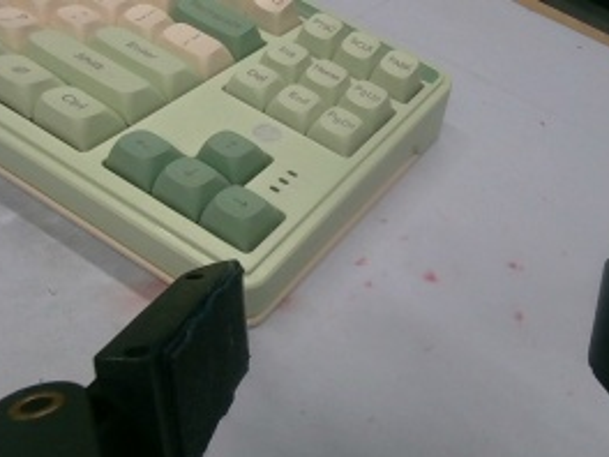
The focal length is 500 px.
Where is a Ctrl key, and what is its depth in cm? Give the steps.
Location: (72, 116)
Opposite edges: (65, 139), (91, 98)
Size in pixels = √((91 − 65)² + (139 − 98)²) = 49 px
Actual size ≈ 1.6 cm
Distance from the camera = focal length × actual size ÷ size in pixels = 500 × 1.6 ÷ 49 = 16.3 cm
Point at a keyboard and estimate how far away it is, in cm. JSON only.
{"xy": [213, 123], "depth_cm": 18.0}
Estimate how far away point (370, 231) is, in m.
0.200
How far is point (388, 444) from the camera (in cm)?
14.7
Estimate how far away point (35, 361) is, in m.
0.136
